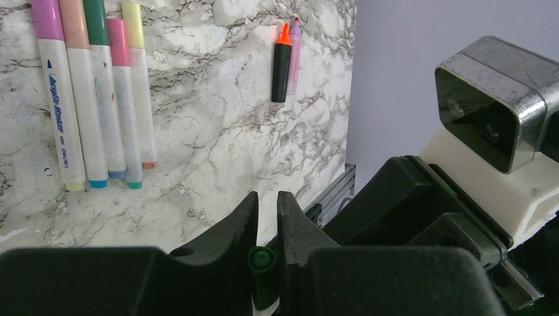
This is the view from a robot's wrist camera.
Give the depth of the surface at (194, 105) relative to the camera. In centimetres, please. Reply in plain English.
About 27.1cm from the camera.
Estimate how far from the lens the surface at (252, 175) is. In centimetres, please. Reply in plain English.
About 37.5cm.
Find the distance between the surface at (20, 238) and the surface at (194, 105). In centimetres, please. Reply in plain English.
Roughly 16.1cm.
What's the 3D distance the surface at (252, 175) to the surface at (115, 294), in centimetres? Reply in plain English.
Close to 34.5cm.
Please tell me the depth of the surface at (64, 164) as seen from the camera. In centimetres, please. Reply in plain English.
Depth: 18.0cm.
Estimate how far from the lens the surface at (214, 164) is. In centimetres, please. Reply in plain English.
Somewhere near 31.0cm.
